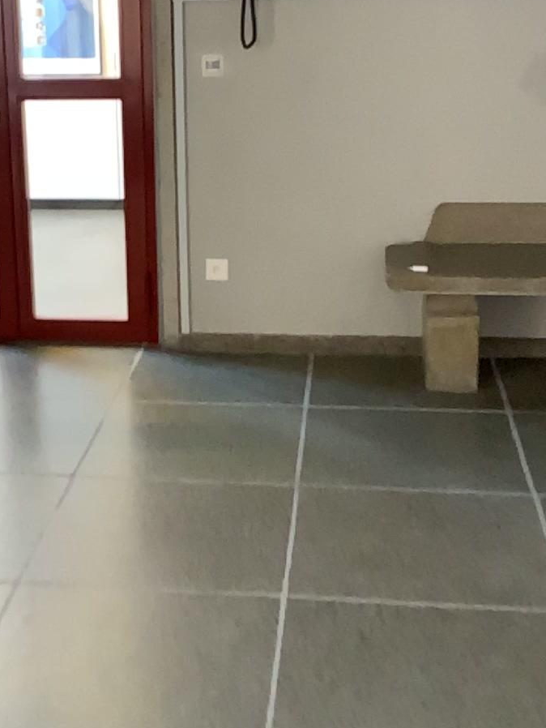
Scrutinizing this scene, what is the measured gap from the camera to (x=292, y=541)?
3562mm

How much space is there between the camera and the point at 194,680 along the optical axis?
292 cm

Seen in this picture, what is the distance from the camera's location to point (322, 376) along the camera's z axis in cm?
485

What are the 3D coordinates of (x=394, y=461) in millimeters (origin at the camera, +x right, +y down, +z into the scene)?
(379, 302, 4099)

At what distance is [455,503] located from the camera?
380 centimetres

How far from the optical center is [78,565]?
11.2ft

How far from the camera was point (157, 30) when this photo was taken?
15.7 ft

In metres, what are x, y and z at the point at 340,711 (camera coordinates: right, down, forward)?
(0.14, 0.74, 2.83)

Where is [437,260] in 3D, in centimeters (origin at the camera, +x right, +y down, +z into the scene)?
(61, -39, 483)

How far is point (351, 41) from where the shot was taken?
4.78m

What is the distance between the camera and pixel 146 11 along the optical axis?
4.76m

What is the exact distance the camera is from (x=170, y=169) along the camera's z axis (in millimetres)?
4902
